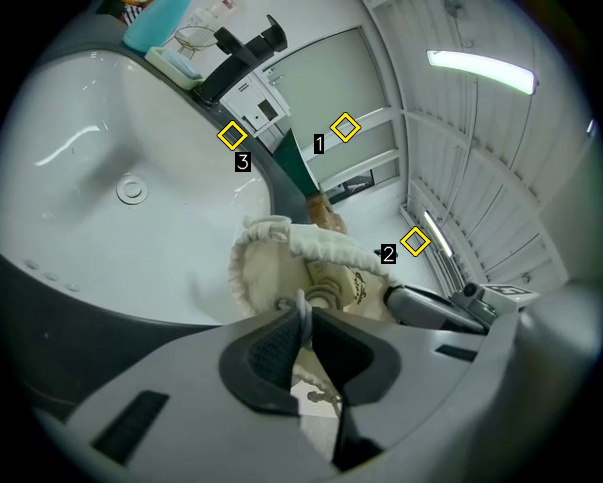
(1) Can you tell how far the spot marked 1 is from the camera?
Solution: About 2.11 metres
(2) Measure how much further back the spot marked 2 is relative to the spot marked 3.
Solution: About 3.27 metres
